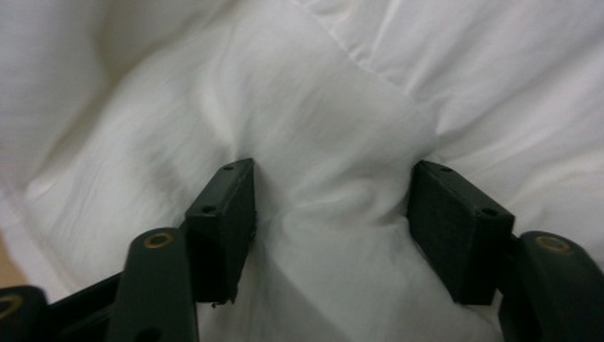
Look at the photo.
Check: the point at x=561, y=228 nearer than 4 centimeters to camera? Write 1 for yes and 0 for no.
0
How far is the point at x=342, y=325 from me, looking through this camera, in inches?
3.5 inches.
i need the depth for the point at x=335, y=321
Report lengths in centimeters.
9.0 centimeters.
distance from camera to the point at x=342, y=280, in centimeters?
9.4 centimeters.
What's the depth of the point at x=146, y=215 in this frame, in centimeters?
12.2 centimeters.
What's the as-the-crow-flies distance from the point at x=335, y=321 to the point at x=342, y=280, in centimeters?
1.2 centimeters.
